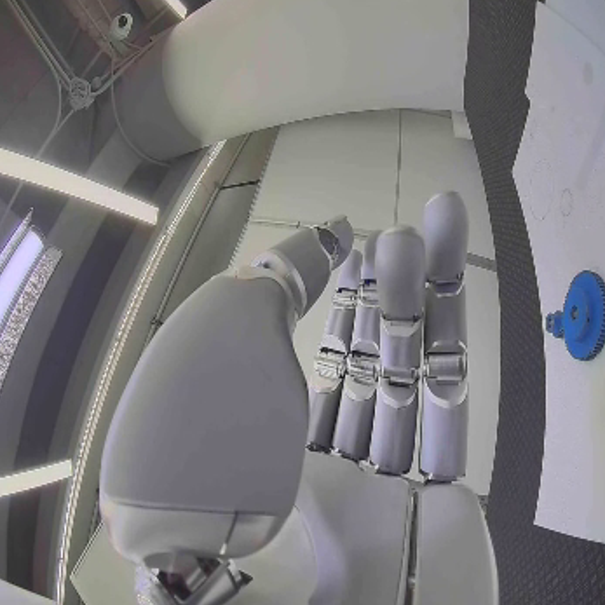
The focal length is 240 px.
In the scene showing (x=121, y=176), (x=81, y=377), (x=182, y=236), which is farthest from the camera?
(x=182, y=236)

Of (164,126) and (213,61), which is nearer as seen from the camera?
(213,61)

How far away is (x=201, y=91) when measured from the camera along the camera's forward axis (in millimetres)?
1177

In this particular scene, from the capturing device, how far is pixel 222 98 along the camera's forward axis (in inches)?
48.11

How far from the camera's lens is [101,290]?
1272 millimetres

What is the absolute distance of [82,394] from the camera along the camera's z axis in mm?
964

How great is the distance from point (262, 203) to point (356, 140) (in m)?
0.67

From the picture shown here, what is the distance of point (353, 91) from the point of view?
108.7 cm

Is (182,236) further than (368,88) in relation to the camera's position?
Yes

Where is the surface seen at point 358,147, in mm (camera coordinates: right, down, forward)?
(346, -758, 1320)

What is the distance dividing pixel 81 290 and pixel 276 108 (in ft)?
5.17

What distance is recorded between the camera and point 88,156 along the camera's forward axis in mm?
1150

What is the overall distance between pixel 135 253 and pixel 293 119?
1.24 m

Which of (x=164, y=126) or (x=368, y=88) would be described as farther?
(x=164, y=126)

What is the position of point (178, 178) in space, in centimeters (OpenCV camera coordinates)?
(-96.8, -79.9, 163.1)

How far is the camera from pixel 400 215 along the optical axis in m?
1.12

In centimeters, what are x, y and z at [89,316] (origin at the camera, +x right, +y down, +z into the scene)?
(-141.1, 6.0, 118.4)

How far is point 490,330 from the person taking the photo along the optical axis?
868 millimetres

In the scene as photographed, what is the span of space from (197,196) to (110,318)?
1.18 meters

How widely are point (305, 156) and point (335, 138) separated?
21.5 cm

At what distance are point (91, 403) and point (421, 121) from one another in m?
2.44

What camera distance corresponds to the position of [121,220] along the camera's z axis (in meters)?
1.41

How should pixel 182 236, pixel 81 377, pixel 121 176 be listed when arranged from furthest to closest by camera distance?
pixel 182 236 → pixel 121 176 → pixel 81 377
